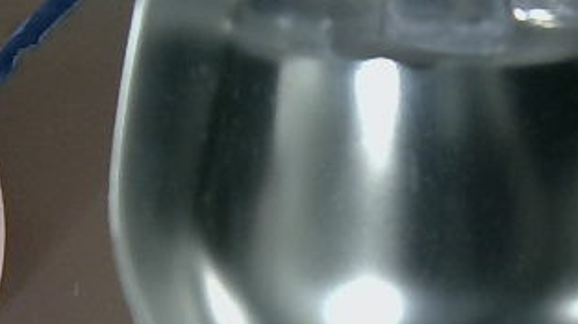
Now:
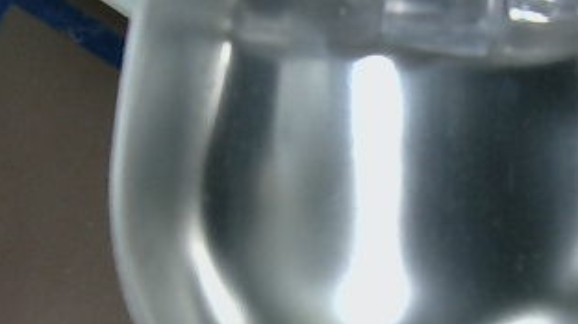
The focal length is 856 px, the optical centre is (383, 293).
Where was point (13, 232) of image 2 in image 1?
hidden
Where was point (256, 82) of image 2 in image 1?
moved
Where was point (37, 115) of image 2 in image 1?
out of view
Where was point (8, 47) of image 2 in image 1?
out of view
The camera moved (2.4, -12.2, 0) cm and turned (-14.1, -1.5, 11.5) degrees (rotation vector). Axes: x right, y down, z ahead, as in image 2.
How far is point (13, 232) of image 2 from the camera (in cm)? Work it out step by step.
Same point in image 1: hidden, so can't triangulate
Estimated depth ≈ 30.5 cm
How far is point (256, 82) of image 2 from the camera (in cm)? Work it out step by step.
Same point in image 1: it moved, so can't triangulate
Estimated depth ≈ 15.4 cm
